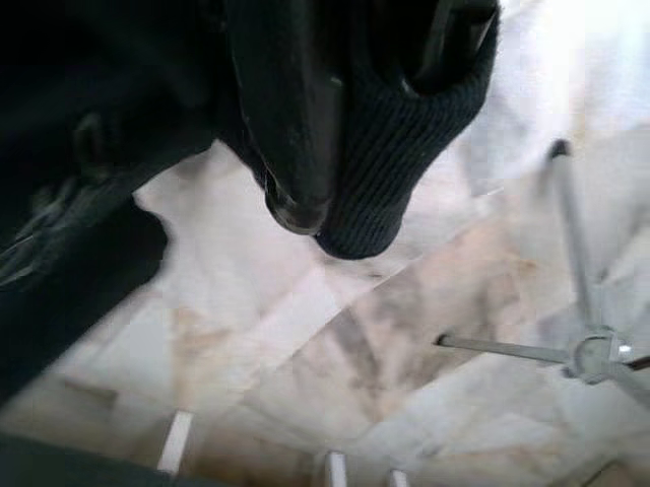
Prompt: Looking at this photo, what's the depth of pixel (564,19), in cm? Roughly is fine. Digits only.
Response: 63

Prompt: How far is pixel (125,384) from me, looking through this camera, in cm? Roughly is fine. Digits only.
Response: 85

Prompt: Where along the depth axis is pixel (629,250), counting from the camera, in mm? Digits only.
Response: 829

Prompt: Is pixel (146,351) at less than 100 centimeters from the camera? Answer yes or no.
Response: yes

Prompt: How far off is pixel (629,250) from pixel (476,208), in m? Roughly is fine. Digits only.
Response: 0.36

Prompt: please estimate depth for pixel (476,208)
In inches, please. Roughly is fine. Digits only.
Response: 30

